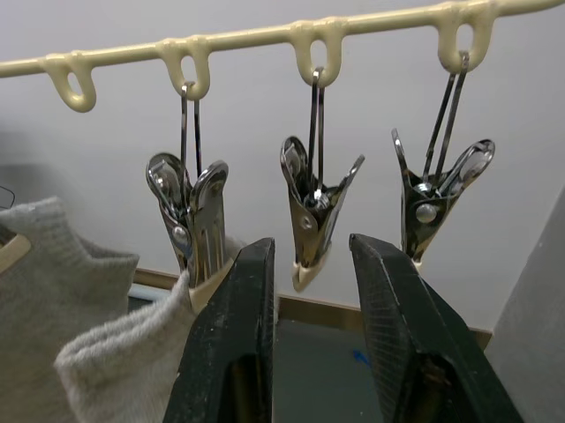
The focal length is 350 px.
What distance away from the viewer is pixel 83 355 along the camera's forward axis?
11.1 centimetres

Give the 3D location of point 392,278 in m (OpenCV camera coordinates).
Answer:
(0.024, 0.015, 0.075)

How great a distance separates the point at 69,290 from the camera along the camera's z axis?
0.168 metres

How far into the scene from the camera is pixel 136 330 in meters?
0.120

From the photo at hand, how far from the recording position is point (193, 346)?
6.4 centimetres

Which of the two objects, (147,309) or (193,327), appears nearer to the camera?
(193,327)

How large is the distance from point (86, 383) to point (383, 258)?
10.2 centimetres

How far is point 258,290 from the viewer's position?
74mm

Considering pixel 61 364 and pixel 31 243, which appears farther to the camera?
pixel 31 243

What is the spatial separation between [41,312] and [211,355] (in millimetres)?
143

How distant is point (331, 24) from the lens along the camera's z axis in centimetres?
13.2

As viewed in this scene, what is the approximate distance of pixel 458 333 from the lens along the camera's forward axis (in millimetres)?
64

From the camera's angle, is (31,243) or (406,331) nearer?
(406,331)

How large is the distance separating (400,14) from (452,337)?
11.9cm

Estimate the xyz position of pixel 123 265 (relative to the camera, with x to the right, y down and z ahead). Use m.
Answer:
(-0.089, 0.031, 0.189)

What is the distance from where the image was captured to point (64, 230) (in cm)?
16.3
